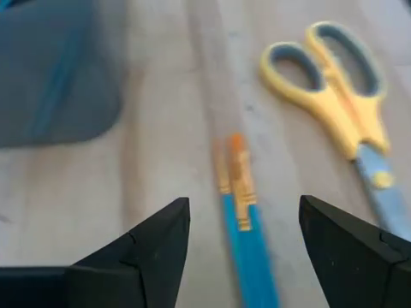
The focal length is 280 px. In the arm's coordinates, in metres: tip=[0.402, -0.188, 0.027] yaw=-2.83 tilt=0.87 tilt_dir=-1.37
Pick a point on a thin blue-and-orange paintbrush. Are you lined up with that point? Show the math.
Thin blue-and-orange paintbrush: pixel (239, 213)
Where the gripper would land, going straight down: (231, 225)
Error right in the image ~ 0.004 m
Error up in the image ~ 0.006 m
Image right, in the arm's axes = (cos(yaw), sin(yaw)) = (cos(-2.83), sin(-2.83)) = (-0.952, -0.307)
Image up, in the arm's axes = (-sin(yaw), cos(yaw)) = (0.307, -0.952)
Move = error right * image right + error up * image up = 0.004 * (-0.952, -0.307) + 0.006 * (0.307, -0.952) = (-0.002, -0.007) m
New position = tip + move = (0.402, -0.188) + (-0.002, -0.007) = (0.400, -0.195) m
Length of the move = sqrt((-0.002)**2 + (-0.007)**2) = 0.007 m
Lined up (within 0.02 m)? 0.007 < 0.02, so yes
